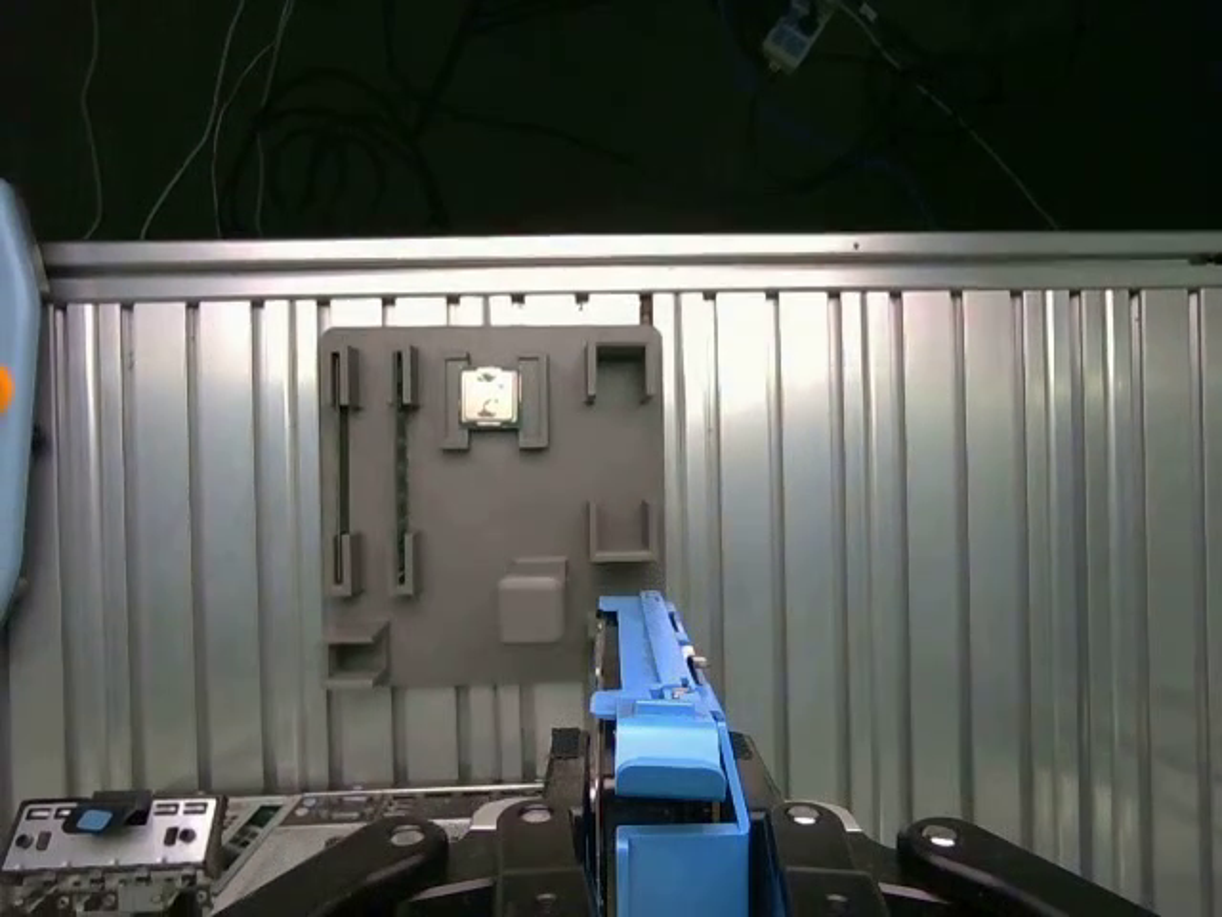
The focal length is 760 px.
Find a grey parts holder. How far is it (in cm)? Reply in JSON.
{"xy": [493, 459], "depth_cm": 45.6}
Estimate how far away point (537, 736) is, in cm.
46.3
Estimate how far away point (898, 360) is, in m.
0.478
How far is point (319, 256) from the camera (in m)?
0.460
